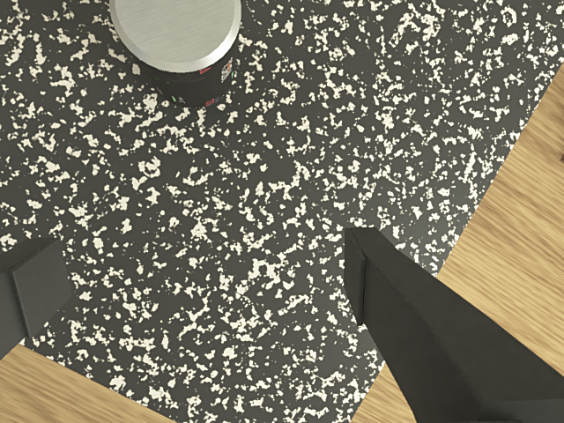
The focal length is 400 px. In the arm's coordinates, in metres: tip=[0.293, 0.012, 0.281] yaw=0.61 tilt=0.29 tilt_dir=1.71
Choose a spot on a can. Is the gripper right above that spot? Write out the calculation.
Can: at (181, 45)
Going straight down, the gripper lands at: (215, 220)
Gap right in the picture ≈ -0.012 m
Gap up in the picture ≈ 0.108 m
Picture right, in the arm's axes = (cos(yaw), sin(yaw)) = (cos(0.61), sin(0.61)) = (0.820, 0.573)
Picture up, in the arm's axes = (-sin(yaw), cos(yaw)) = (-0.573, 0.820)
Move = gap right · picture right + gap up · picture up = -0.012 · (0.820, 0.573) + 0.108 · (-0.573, 0.820) = (-0.072, 0.082) m
Goal = tip + move = (0.293, 0.012) + (-0.072, 0.082) = (0.221, 0.094) m
Length of the move = √((-0.072)² + 0.082²) = 0.109 m
Lined up (within 0.02 m)? 0.109 ≥ 0.02, so no
